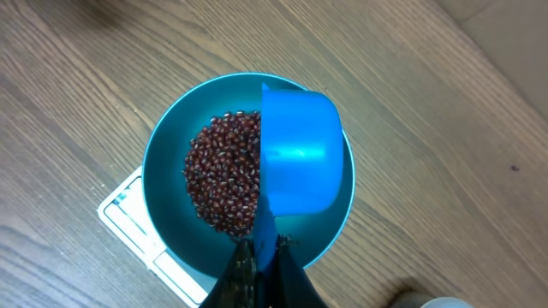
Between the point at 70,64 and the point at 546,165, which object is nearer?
the point at 70,64

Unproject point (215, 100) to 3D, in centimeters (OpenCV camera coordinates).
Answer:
(-5.1, -4.7, 25.1)

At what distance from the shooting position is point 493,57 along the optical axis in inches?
14.52

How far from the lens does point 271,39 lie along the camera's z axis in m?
0.334

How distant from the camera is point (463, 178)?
0.355m

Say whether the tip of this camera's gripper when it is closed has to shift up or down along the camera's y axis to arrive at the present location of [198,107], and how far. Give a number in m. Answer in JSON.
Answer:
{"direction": "up", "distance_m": 0.075}

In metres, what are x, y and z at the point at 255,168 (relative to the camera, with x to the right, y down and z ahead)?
(-0.015, 0.015, 0.267)

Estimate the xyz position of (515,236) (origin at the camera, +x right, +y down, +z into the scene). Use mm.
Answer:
(319, 110, 360)

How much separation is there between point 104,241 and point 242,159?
0.583ft

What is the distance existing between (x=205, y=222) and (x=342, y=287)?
0.600 ft

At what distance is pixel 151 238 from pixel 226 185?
4.03 inches

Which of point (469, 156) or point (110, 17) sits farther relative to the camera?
point (469, 156)

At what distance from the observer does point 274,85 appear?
0.233 m

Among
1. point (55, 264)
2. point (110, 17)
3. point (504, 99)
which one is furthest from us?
point (504, 99)

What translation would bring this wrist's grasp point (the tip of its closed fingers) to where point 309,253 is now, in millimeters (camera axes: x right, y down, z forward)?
(31, 48, 134)

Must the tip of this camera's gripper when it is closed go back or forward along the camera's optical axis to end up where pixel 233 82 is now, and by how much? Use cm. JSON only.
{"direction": "forward", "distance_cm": 13.7}

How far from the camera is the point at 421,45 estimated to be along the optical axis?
14.16 inches

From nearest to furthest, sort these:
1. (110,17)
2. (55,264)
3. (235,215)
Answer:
(235,215)
(55,264)
(110,17)

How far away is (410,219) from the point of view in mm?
342

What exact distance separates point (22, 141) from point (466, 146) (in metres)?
0.521

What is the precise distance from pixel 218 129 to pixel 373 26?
24.3 cm

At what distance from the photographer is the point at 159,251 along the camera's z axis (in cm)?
28.7

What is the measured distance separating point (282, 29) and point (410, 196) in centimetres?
25.9

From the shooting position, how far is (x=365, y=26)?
35.1 centimetres

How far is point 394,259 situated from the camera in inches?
13.22

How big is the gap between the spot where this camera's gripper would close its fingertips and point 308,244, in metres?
0.155

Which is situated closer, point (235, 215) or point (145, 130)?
point (235, 215)
